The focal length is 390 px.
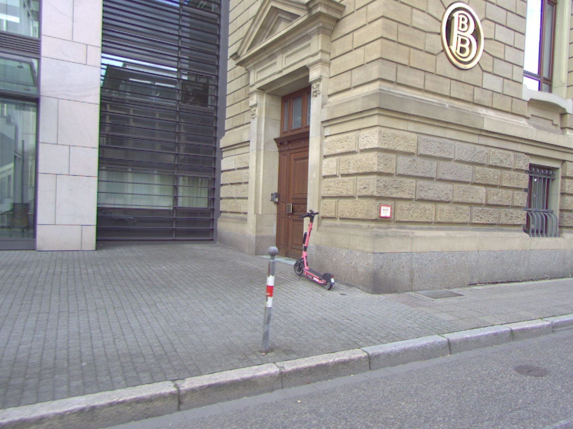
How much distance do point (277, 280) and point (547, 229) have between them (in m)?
7.14

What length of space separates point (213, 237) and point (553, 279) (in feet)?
28.5

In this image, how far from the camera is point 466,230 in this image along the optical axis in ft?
26.0

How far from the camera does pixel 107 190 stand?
10217mm

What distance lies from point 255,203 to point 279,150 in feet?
4.73

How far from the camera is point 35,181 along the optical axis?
879 cm

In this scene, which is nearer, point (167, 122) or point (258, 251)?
point (258, 251)

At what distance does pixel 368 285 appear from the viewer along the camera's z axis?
21.7 ft

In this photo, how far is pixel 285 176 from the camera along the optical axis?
9.86 meters

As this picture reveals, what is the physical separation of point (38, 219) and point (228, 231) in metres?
4.59

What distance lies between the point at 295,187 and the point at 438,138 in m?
3.42

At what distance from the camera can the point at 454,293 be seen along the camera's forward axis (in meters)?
6.99

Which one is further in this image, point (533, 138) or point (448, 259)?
point (533, 138)

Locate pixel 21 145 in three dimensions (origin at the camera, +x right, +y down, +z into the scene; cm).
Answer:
(-1730, -433, 2529)

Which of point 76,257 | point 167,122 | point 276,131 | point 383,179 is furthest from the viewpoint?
point 167,122

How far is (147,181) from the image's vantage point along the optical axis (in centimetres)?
1073

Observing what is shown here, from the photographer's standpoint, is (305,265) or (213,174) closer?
(305,265)

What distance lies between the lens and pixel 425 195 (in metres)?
7.32

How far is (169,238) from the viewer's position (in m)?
11.2

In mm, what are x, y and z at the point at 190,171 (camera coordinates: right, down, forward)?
(-2835, -1214, 11522)

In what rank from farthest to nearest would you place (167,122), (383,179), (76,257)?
(167,122) > (76,257) > (383,179)

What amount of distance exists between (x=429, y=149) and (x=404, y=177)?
747 mm

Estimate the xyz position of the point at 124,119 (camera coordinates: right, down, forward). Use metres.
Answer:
(-4.38, -2.47, 10.56)
